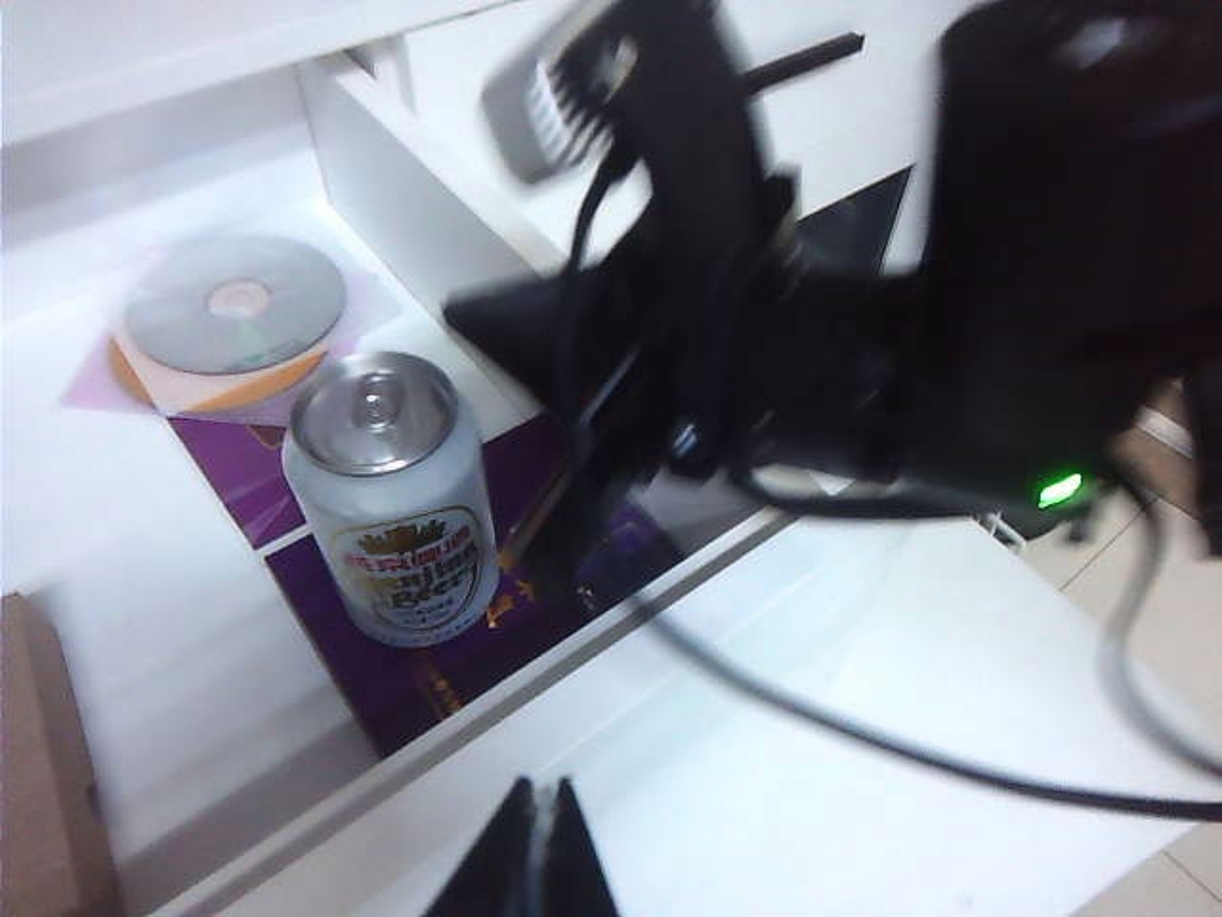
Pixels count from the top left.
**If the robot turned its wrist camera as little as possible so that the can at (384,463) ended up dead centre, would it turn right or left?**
Left

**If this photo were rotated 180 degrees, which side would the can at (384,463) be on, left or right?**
Right

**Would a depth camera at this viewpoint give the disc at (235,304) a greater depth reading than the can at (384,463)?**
Yes

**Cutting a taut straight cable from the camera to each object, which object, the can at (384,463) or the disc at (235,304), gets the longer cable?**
The disc

